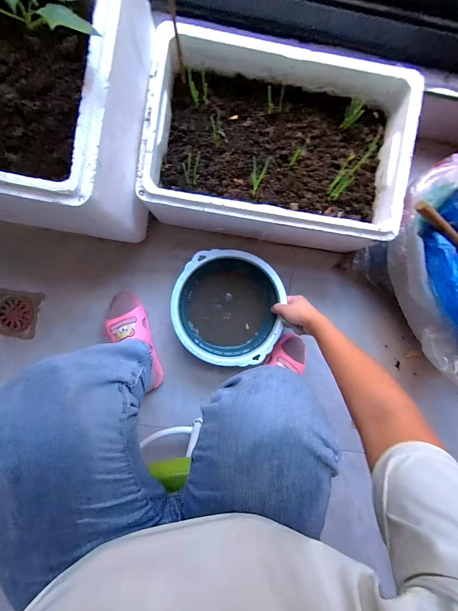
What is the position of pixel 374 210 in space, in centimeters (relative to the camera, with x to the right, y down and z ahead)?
(28.7, -18.7, 54.9)

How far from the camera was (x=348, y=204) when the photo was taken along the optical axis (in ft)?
1.779

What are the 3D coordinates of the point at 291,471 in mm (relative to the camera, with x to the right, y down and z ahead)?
(55, 146, 245)

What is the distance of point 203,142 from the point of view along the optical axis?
1.742ft

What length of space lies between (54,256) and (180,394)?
43.5 centimetres

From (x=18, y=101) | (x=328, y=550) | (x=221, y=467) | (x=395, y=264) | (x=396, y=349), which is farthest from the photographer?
(x=396, y=349)

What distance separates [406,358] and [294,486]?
0.583 m

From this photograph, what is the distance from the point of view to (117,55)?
35.2cm

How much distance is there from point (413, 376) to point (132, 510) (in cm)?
68.7

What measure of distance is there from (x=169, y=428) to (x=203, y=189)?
0.520m

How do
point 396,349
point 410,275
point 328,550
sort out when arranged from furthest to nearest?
point 396,349 > point 410,275 > point 328,550

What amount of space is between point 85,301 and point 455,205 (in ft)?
2.449

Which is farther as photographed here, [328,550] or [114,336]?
[114,336]

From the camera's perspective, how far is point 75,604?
6.80 inches

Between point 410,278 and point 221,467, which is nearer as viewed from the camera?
point 221,467

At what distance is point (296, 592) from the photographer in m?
0.175

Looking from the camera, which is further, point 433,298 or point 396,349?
point 396,349

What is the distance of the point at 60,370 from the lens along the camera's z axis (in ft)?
0.870

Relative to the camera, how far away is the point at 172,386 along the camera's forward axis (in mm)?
658

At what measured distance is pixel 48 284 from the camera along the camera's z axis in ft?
2.148

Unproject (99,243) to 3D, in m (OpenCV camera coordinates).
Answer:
(-0.292, -0.140, 0.631)

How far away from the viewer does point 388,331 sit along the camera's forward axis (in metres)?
0.675

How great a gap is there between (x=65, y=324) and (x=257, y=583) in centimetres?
63.3
